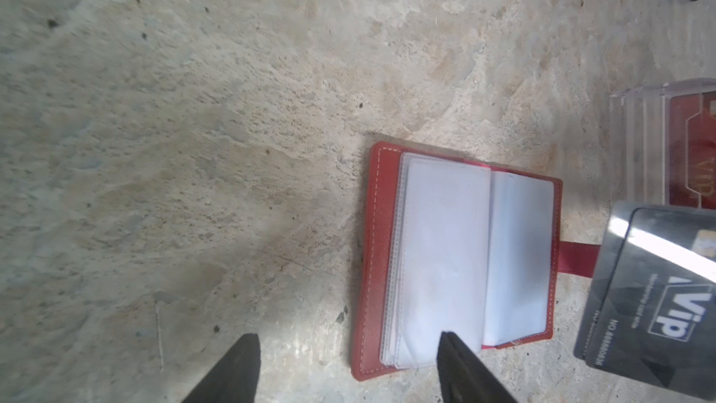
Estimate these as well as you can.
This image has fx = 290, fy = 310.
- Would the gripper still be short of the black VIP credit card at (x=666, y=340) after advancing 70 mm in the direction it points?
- no
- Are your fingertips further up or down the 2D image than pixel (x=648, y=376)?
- up
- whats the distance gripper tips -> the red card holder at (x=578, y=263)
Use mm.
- roughly 188 mm
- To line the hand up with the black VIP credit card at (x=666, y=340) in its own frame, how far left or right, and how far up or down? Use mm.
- 165 mm right, 47 mm down
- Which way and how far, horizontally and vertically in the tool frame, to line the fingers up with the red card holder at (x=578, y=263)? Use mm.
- 159 mm right, 48 mm down
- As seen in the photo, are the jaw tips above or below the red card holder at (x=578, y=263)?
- below
